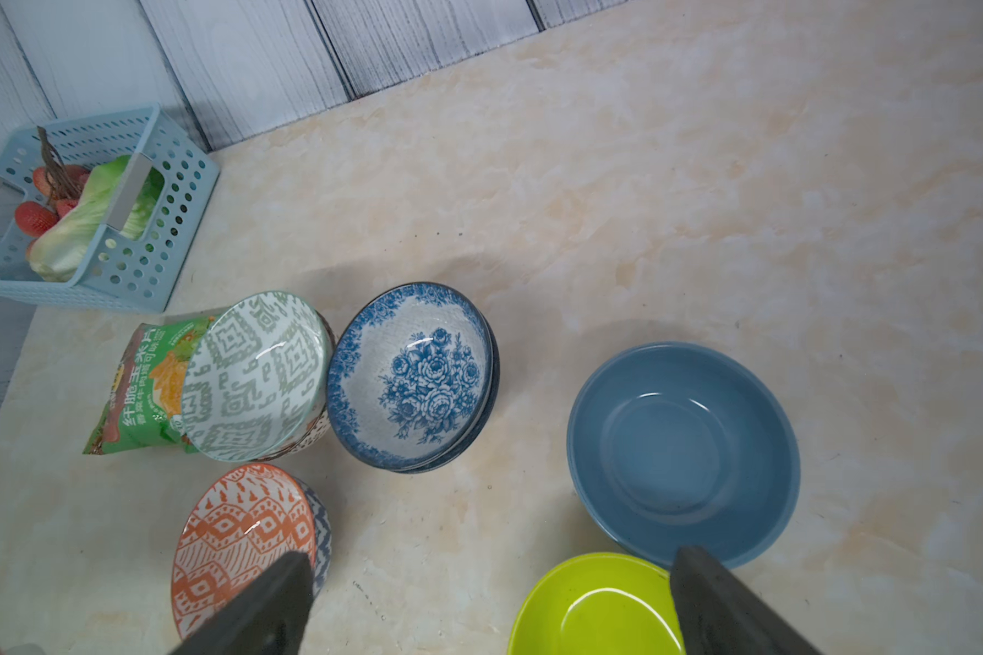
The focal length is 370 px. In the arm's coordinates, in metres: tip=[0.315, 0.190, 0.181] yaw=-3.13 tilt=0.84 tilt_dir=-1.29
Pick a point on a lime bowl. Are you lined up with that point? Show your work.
Lime bowl: pixel (591, 613)
Where the gripper would land if it went straight down: (561, 506)
Error right in the picture ≈ 0.015 m
Error up in the picture ≈ -0.052 m
Picture right, in the arm's axes = (cos(yaw), sin(yaw)) = (cos(-3.13), sin(-3.13)) = (-1.000, -0.012)
Picture up, in the arm's axes = (-sin(yaw), cos(yaw)) = (0.012, -1.000)
Move = error right × picture right + error up × picture up = 0.015 × (-1.000, -0.012) + (-0.052) × (0.012, -1.000) = (-0.016, 0.052) m
New position = tip + move = (0.315, 0.190) + (-0.016, 0.052) = (0.299, 0.242) m
Distance to move = √((-0.016)² + 0.052²) = 0.054 m
Lined up (within 0.02 m)? 0.054 ≥ 0.02, so no
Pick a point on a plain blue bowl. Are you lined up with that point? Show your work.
Plain blue bowl: pixel (682, 451)
Where the gripper would land if it went straight down: (561, 506)
Error right in the picture ≈ 0.077 m
Error up in the picture ≈ 0.032 m
Picture right, in the arm's axes = (cos(yaw), sin(yaw)) = (cos(-3.13), sin(-3.13)) = (-1.000, -0.012)
Picture up, in the arm's axes = (-sin(yaw), cos(yaw)) = (0.012, -1.000)
Move = error right × picture right + error up × picture up = 0.077 × (-1.000, -0.012) + 0.032 × (0.012, -1.000) = (-0.077, -0.033) m
New position = tip + move = (0.315, 0.190) + (-0.077, -0.033) = (0.238, 0.157) m
Distance to move = √((-0.077)² + (-0.033)²) = 0.084 m
Lined up (within 0.02 m)? 0.084 ≥ 0.02, so no
